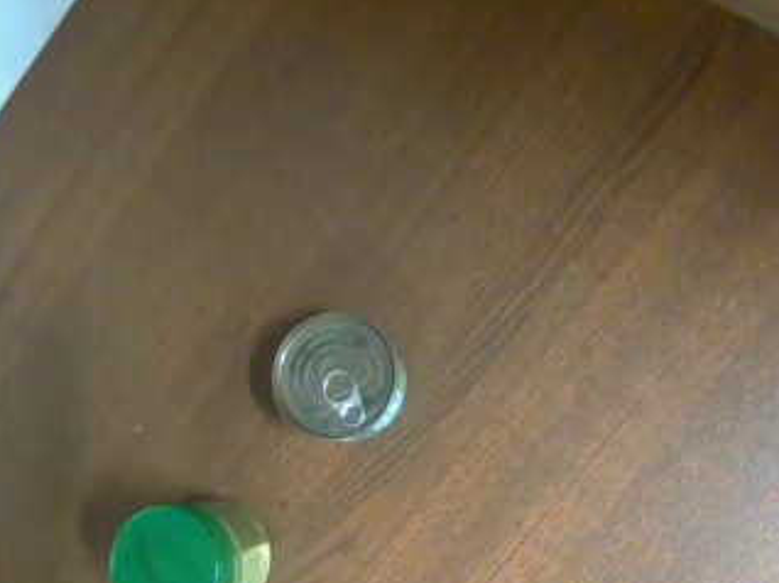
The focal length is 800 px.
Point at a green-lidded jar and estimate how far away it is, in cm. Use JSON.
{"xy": [194, 552], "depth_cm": 42.2}
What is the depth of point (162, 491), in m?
0.53
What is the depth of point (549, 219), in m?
0.47
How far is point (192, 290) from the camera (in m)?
0.54
